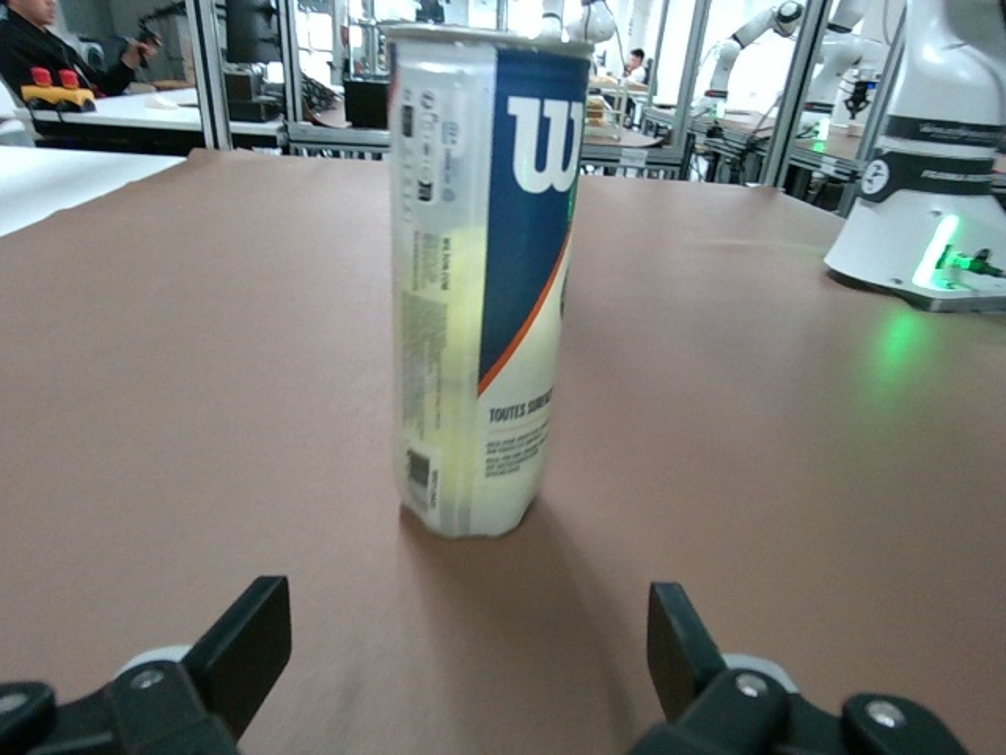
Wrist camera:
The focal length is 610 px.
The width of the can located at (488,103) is 6.7 cm.
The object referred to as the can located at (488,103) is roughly 20.2 cm long.
